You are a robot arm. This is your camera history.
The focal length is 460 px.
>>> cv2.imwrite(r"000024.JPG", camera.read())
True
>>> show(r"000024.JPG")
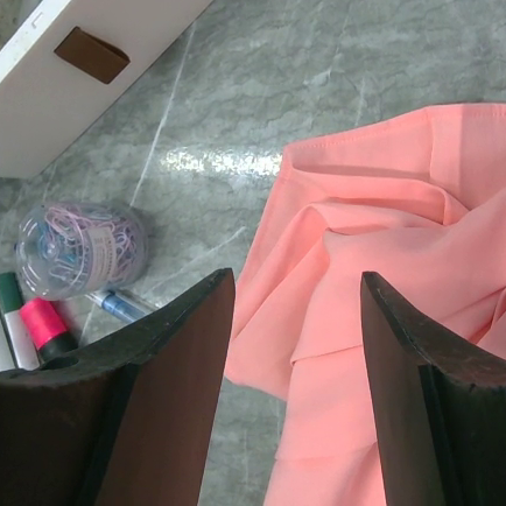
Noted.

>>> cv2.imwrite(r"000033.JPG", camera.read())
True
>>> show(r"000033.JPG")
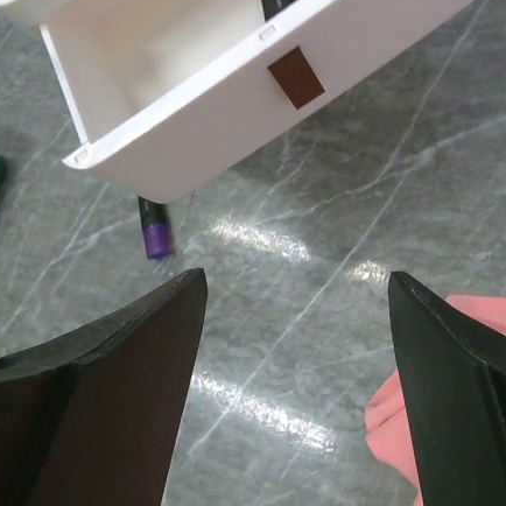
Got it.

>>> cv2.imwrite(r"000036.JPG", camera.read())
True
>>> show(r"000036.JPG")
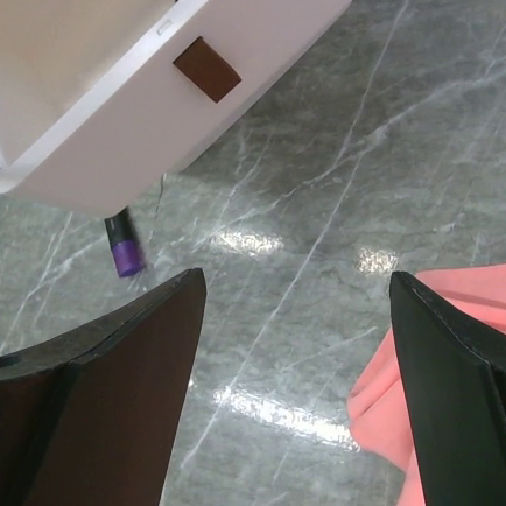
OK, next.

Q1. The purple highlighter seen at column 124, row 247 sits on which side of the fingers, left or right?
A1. From what I can see, left.

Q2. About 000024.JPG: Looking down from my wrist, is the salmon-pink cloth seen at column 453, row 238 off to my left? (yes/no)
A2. no

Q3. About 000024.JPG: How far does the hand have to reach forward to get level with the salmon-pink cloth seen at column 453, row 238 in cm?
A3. 4.1cm forward.

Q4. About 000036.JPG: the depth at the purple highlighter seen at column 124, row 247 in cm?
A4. Around 47.7cm.

